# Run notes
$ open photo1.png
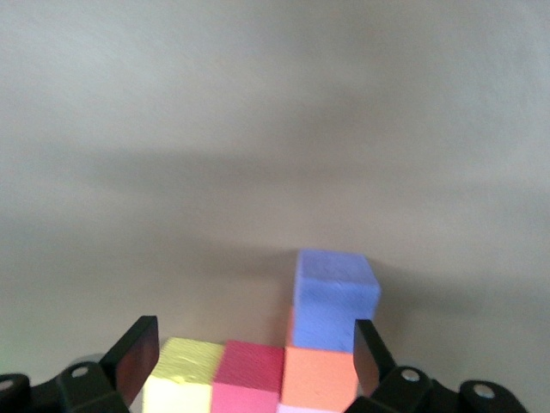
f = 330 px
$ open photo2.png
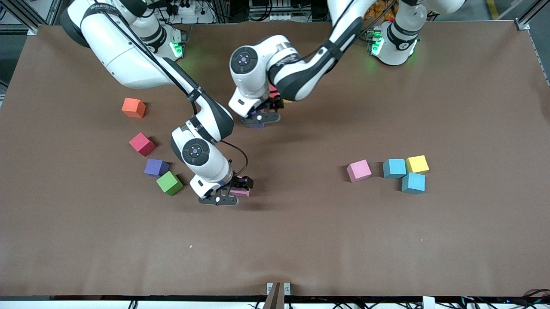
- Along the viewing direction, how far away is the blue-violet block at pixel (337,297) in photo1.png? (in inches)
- 9.7 inches
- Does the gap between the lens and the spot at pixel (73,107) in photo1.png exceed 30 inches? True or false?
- false
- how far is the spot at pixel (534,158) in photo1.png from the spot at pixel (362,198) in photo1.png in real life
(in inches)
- 5.5 inches
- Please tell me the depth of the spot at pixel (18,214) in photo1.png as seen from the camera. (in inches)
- 12.7 inches
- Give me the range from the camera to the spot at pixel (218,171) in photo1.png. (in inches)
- 11.5 inches
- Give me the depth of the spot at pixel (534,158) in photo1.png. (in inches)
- 10.4 inches
